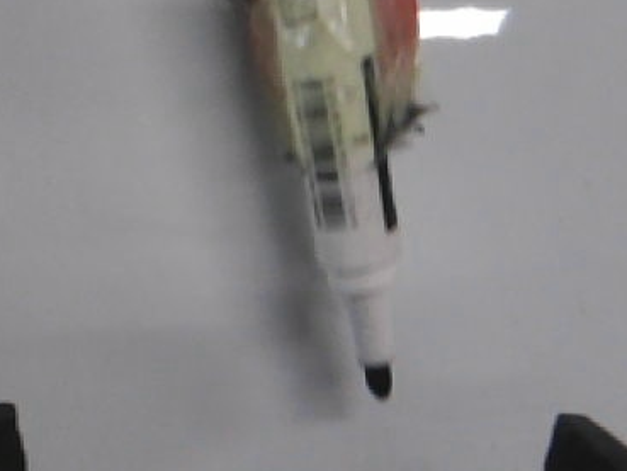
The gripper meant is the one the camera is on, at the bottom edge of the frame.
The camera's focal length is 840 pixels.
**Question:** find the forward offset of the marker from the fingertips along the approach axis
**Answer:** 3.9 cm.

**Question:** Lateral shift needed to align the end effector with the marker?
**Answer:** 0.8 cm to the right.

